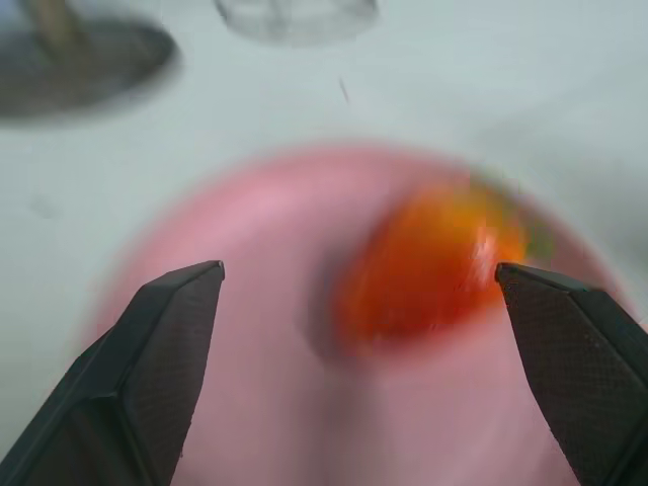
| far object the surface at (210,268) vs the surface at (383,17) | the surface at (383,17) |
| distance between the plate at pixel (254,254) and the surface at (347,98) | 16.1cm |
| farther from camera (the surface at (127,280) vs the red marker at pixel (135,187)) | not found |
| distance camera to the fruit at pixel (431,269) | 14.7cm |
